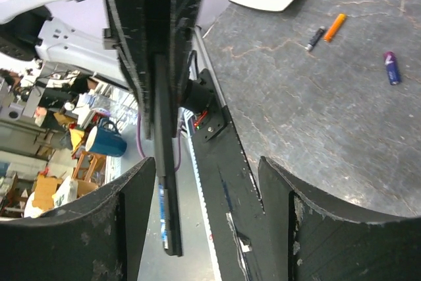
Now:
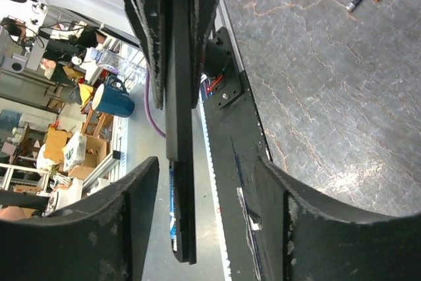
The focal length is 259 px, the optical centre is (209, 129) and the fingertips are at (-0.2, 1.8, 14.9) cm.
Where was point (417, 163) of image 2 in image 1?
[374, 173]
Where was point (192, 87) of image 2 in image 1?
[172, 120]
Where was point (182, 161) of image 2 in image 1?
[169, 175]
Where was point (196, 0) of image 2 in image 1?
[171, 61]
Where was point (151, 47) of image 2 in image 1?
[141, 95]
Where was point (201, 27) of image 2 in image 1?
[176, 78]
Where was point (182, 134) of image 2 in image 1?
[168, 153]
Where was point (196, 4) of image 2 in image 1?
[171, 64]
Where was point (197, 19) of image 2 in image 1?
[173, 73]
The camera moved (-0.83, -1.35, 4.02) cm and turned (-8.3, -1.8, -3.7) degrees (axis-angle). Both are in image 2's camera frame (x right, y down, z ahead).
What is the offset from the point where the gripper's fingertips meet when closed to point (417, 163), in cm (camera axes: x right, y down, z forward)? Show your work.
Same point in image 1: (374, 173)
Lens distortion: small
Corrected for the turn = (374, 173) rotated by (8.3, 1.8, 3.7) degrees = (381, 146)
Parallax in x = 381 - 417 = -36 px
Pixels from centre = 381 - 209 = 172 px
Depth = (focal length * move right - pixels from centre * move ahead) / parallax = (259 * (-0.83) - 172 * 4.02) / (-36) = (-214.97 - 691.44) / (-36) = -906.41 / (-36) = 25.2 cm
Right of the camera ~ 20.5 cm
Down from the camera ~ 3.4 cm
Offset = (right, down, depth) - fingertips = (20.5, 3.4, 25.2) - (-0.2, 1.8, 14.9) = (20.7, 1.6, 10.3) cm
Between the fingers? no
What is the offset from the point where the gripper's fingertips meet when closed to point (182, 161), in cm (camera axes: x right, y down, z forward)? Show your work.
Same point in image 1: (169, 175)
Lens distortion: small
Corrected for the turn = (169, 175) rotated by (8.3, 1.8, 3.7) degrees = (176, 135)
Parallax in y = 135 - 161 = -26 px
Pixels from centre = 135 - 129 = 6 px
Depth = (focal length * move down - pixels from centre * move ahead) / parallax = (259 * (-1.35) - 6 * 4.02) / (-26) = (-349.65 - 24.12) / (-26) = -373.77 / (-26) = 14.4 cm
Right of the camera = (x - centre x) * depth / focal length = (182 - 209) * 14.4 / 259 = -1.5 cm
Down from the camera = (y - centre y) * depth / focal length = (161 - 129) * 14.4 / 259 = 1.8 cm
Offset = (right, down, depth) - fingertips = (-1.5, 1.8, 14.4) - (-0.2, 1.8, 14.9) = (-1.3, 0.0, -0.5) cm
Between the fingers? yes
